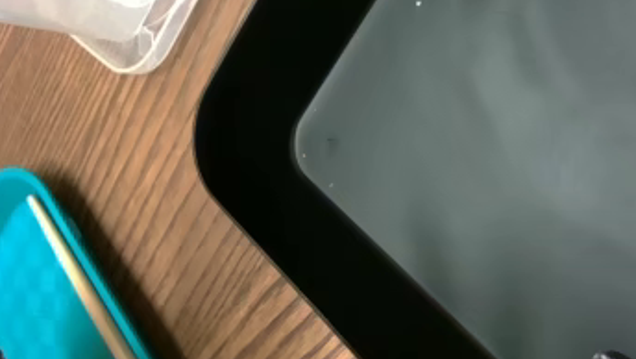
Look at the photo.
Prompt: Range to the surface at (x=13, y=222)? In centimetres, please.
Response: Looks like 31.3 cm.

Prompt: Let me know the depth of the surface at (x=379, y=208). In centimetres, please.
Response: It's roughly 20.0 cm from the lens.

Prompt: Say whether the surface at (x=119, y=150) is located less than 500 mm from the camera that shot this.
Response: Yes

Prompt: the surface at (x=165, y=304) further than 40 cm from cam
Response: No

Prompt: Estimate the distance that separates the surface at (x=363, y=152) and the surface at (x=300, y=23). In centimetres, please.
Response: Roughly 4.8 cm in a straight line.

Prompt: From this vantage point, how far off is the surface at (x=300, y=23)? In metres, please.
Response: Approximately 0.188 m.

